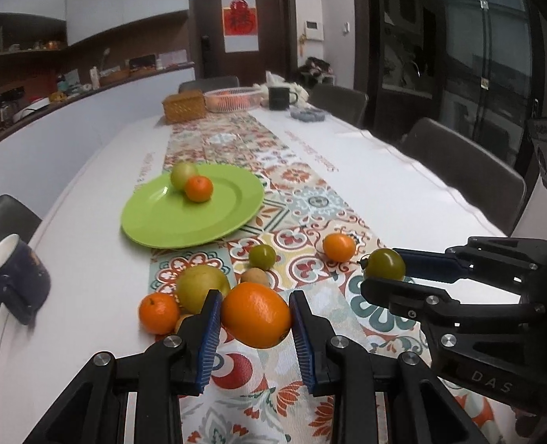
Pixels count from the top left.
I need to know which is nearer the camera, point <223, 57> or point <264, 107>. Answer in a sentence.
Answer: Point <264, 107> is nearer.
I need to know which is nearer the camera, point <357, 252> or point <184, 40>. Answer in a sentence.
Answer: Point <357, 252> is nearer.
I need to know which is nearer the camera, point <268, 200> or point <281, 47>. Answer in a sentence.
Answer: Point <268, 200> is nearer.
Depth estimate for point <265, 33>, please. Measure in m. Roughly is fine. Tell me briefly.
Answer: Close to 1.9 meters.
